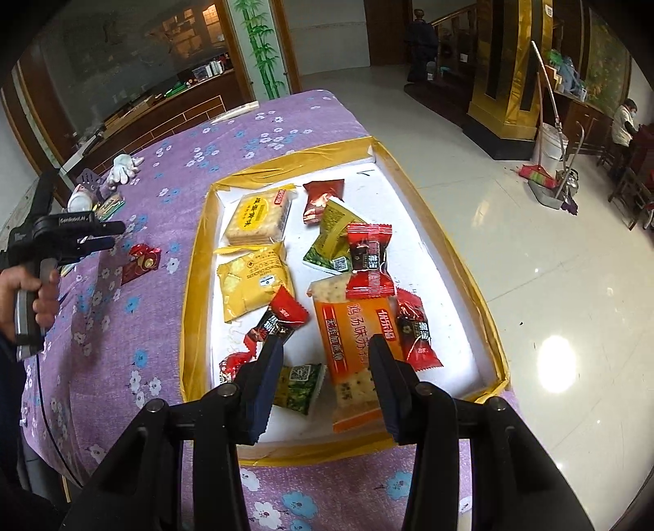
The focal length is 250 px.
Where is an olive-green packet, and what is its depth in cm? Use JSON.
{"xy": [328, 255], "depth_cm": 22.0}
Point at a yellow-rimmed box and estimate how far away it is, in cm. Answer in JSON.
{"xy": [307, 449], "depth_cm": 13.9}
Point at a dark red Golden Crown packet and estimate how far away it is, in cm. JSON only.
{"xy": [371, 281], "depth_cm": 19.0}
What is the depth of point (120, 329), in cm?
24.7
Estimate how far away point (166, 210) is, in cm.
35.7
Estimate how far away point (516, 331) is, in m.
0.867
